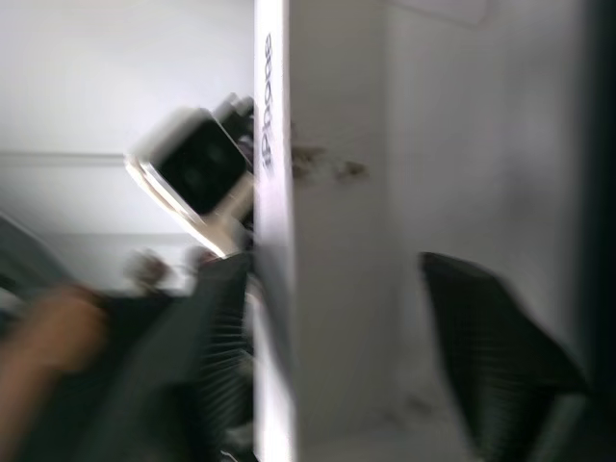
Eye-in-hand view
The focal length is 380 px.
Guess how far the surface at x=191, y=115 is from the lens. (Unit: centimetres)
19.2 cm.
From this vantage point, how far off is the surface at x=208, y=234? (Unit: centimetres)
19.9 cm.
What depth does the camera see the surface at x=203, y=231 at? (Unit: centimetres)
19.8 cm.
depth from camera for the surface at x=464, y=285
(Unit: centimetres)
8.1 cm.
The surface at x=203, y=231 and the surface at x=464, y=285: distance? (Unit: centimetres)
14.6 cm.
what depth is the surface at x=284, y=115 at
(Unit: centimetres)
8.5 cm.
